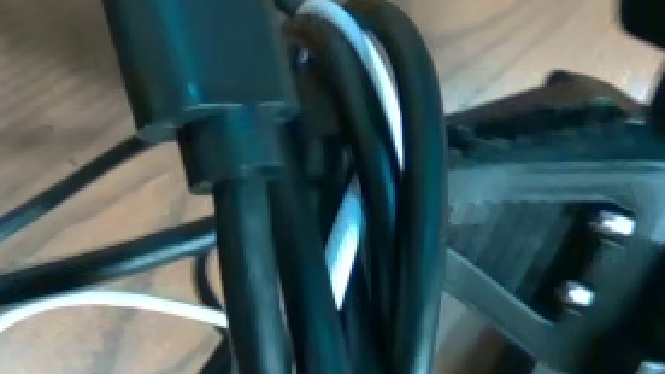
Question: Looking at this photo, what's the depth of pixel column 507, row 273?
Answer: 18.7cm.

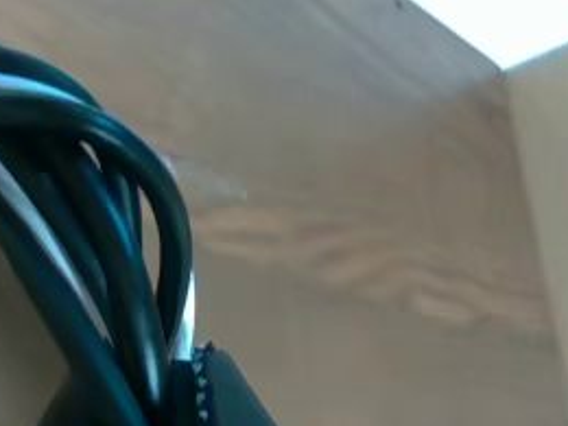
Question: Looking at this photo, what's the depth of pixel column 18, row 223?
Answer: 9.1cm.

